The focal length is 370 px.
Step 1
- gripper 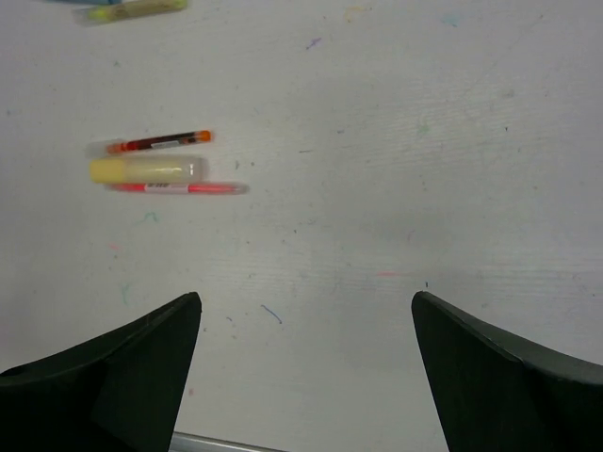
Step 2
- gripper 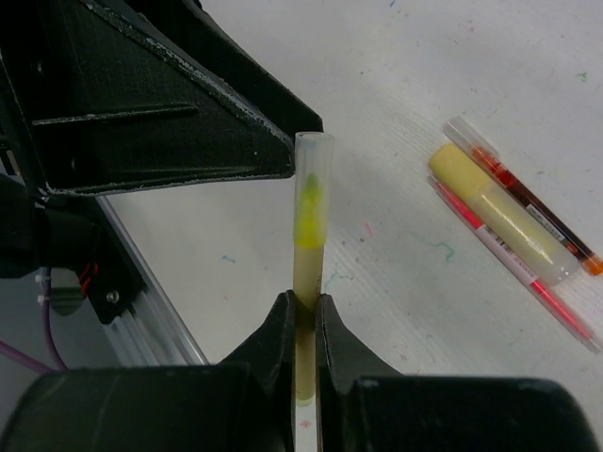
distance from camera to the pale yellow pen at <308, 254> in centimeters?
13.2 cm
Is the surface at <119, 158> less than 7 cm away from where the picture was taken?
no
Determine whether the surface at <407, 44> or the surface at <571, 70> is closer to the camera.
the surface at <571, 70>
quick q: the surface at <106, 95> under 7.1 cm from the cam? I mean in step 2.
no
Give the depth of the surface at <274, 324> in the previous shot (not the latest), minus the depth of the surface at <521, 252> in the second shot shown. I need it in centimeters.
9.1 cm
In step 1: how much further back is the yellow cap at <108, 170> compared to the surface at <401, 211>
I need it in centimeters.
6.2 cm
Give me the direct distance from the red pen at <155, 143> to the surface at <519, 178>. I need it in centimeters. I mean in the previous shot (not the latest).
30.0 cm
